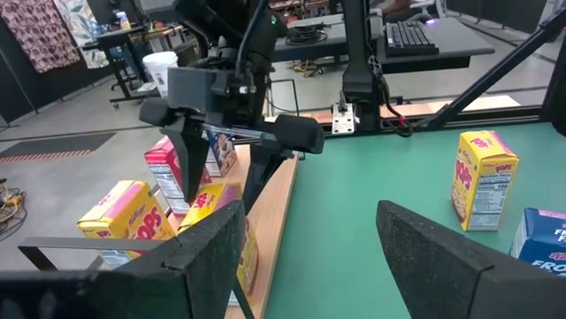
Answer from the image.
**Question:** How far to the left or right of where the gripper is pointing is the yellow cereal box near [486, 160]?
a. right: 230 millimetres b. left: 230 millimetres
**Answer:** a

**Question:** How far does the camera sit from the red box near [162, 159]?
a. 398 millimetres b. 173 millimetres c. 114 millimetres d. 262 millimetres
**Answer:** a

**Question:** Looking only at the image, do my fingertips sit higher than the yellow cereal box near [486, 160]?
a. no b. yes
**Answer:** a

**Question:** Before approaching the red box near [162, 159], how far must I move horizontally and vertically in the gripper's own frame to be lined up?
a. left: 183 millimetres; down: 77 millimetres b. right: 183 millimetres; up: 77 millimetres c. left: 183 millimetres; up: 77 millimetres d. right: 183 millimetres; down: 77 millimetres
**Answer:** a

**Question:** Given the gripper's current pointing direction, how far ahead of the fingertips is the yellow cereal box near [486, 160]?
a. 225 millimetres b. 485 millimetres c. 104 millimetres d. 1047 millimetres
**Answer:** a

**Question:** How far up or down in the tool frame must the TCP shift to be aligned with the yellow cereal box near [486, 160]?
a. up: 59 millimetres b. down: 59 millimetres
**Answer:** b

